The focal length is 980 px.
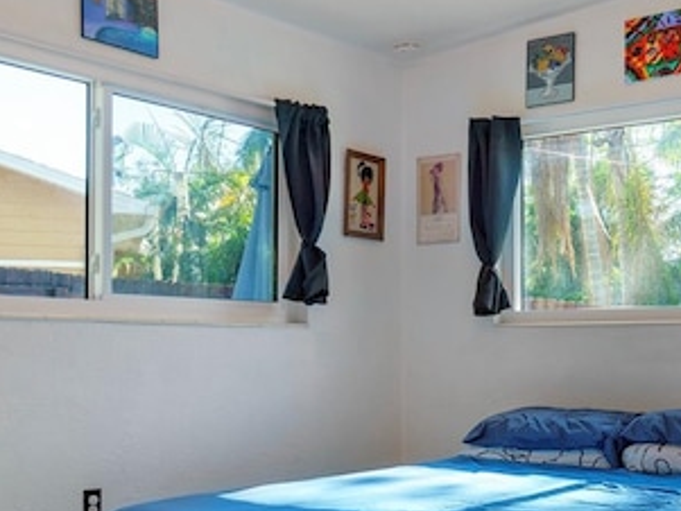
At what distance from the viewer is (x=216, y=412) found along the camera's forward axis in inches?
170

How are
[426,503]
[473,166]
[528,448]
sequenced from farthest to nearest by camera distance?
[473,166] > [528,448] > [426,503]

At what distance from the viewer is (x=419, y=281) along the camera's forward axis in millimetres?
5197

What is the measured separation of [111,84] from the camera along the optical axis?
4.15m

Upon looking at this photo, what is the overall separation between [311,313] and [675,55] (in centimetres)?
207

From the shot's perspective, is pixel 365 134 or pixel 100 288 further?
pixel 365 134

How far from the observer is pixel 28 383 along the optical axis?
12.2 ft

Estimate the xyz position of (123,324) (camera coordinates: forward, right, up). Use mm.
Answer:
(4041, -852, -279)

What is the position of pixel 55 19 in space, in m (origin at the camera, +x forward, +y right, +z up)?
(3.94, -1.06, 0.88)

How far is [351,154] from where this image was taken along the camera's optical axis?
16.5ft

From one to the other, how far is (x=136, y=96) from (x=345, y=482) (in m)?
1.87

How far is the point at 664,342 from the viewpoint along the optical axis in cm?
426

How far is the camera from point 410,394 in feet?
17.0

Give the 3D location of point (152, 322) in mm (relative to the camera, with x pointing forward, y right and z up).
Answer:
(4141, -757, -277)

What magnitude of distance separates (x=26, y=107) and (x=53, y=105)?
0.39 feet

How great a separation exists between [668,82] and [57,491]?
121 inches

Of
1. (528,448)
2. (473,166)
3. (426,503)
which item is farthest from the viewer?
(473,166)

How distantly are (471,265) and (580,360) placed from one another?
0.78 metres

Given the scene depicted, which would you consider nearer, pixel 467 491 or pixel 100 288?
pixel 467 491

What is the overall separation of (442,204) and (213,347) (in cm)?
149

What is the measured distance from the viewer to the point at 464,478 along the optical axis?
350 cm

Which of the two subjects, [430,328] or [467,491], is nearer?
[467,491]

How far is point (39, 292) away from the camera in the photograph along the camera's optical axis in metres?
3.89
